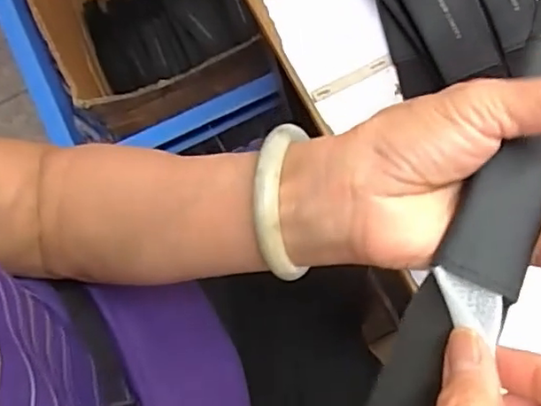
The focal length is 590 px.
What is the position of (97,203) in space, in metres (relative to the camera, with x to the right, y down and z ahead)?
(-0.083, 0.001, 0.304)

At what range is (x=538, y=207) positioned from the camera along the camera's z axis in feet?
0.731

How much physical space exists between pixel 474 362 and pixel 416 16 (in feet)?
0.877

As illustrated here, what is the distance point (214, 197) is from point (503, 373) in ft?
0.464

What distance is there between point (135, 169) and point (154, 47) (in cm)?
75.6

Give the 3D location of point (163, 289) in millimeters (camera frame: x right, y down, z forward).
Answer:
(-69, 58, 397)

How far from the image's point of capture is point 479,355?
0.196 m

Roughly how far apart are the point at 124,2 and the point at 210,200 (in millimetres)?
900

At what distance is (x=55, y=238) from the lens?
1.050 ft

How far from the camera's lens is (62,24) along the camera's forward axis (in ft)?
3.447

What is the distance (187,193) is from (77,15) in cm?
90.0

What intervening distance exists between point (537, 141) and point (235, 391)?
257mm

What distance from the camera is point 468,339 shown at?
0.660 feet

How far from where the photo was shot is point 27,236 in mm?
319

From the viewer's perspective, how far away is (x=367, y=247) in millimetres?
227

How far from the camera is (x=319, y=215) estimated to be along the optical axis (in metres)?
0.236

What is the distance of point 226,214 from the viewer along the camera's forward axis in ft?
0.870

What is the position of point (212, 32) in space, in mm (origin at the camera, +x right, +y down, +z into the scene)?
(-86, -267, 967)
